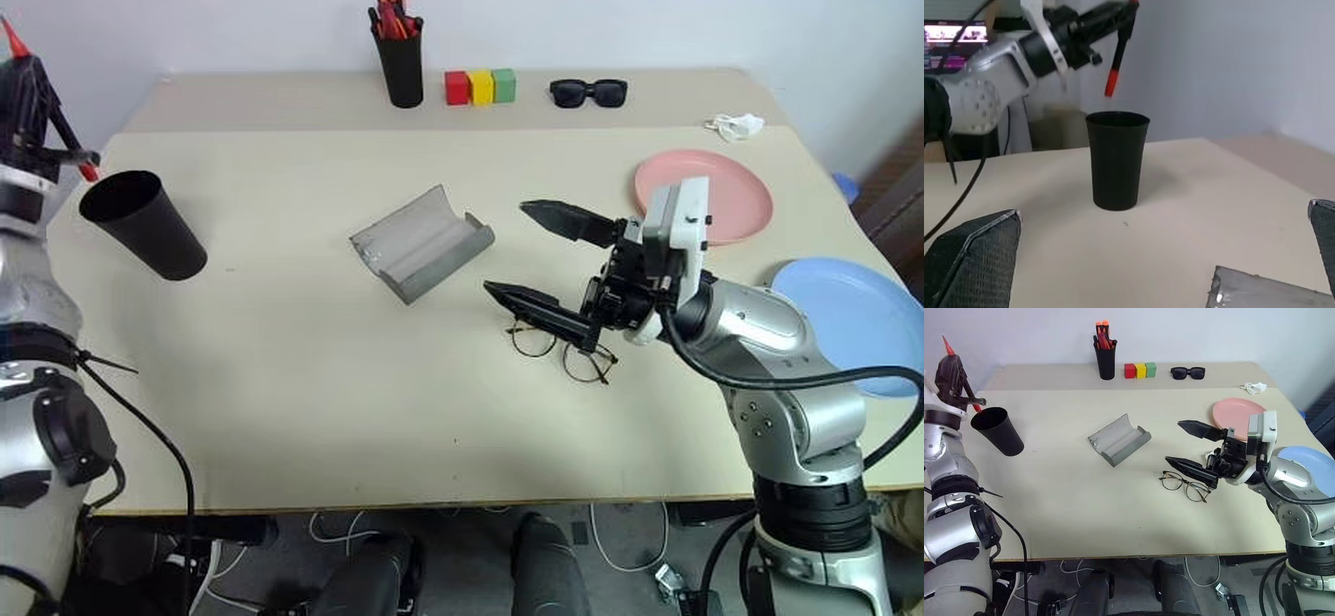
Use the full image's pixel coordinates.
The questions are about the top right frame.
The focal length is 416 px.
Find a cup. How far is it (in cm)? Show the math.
Pixel: (1114, 161)
Edge pixels: (1091, 160), (1142, 160)
Span in the image = 1142 - 1091 = 51 px
True span: about 6.5 cm
Depth = focal length * true span / span in the image = 416 * 6.5 / 51 = 53.0 cm
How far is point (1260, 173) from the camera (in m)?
0.725
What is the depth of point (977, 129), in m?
0.418
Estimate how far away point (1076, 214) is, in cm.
54.4
